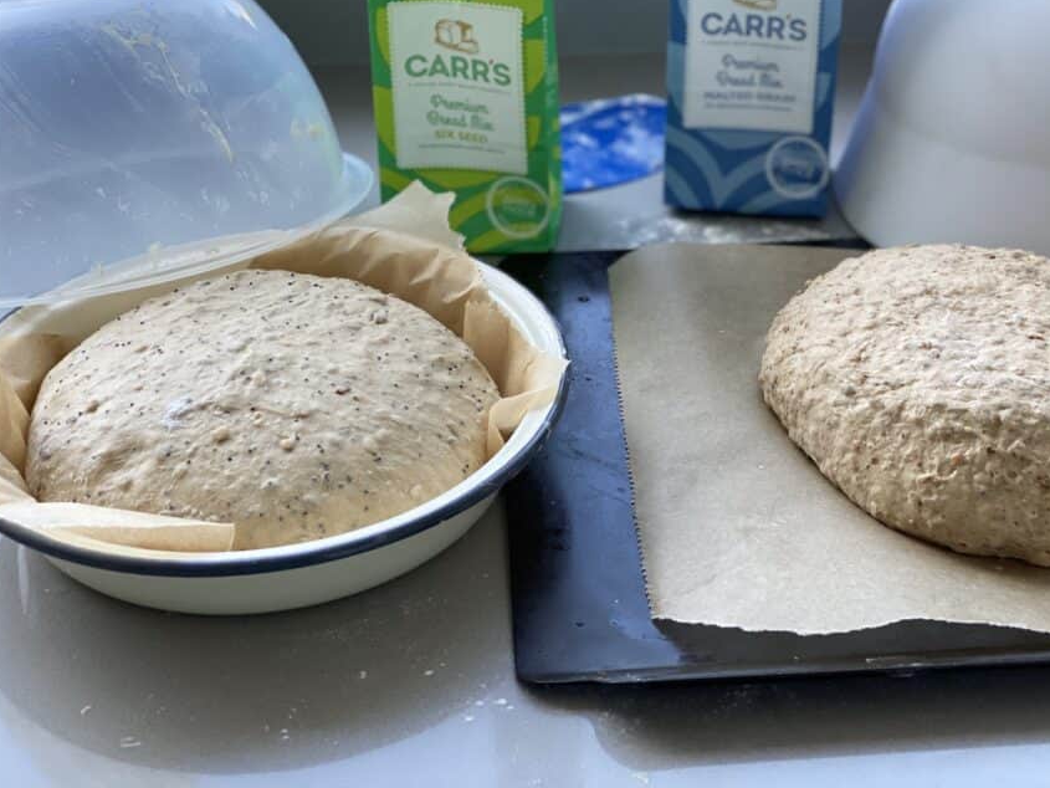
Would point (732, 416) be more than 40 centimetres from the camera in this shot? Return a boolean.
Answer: true
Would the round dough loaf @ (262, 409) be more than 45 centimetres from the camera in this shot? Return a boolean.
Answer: true
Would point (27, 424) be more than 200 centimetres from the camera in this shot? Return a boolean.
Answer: false
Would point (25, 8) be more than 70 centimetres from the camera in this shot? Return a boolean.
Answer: true
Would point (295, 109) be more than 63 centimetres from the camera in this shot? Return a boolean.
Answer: true
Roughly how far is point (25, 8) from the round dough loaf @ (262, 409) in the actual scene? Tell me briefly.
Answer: Straight-line distance, point (25, 8) to the round dough loaf @ (262, 409): 8.9 inches.
